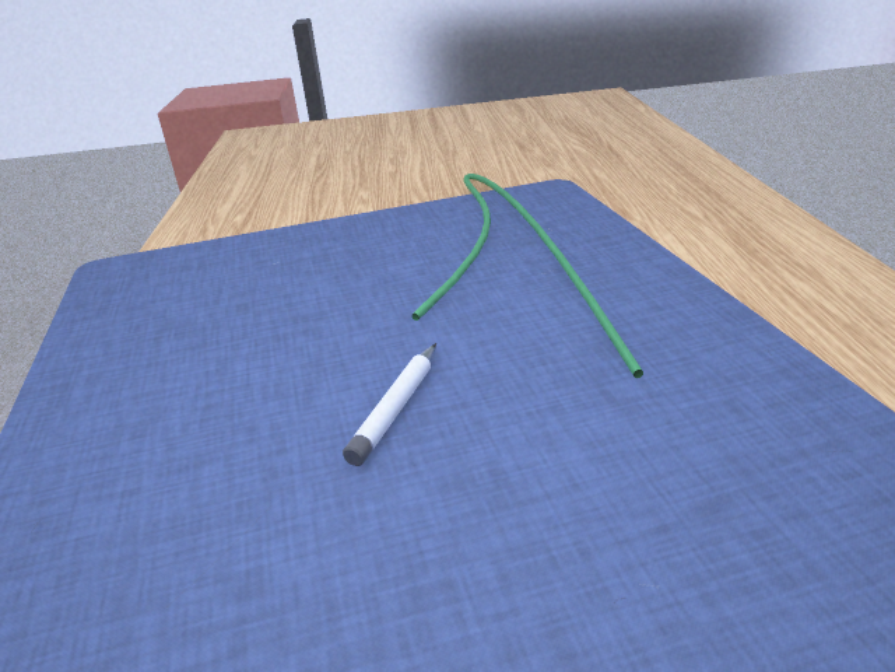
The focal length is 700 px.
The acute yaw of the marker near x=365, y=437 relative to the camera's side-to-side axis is 69 deg.
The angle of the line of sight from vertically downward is 59 deg.
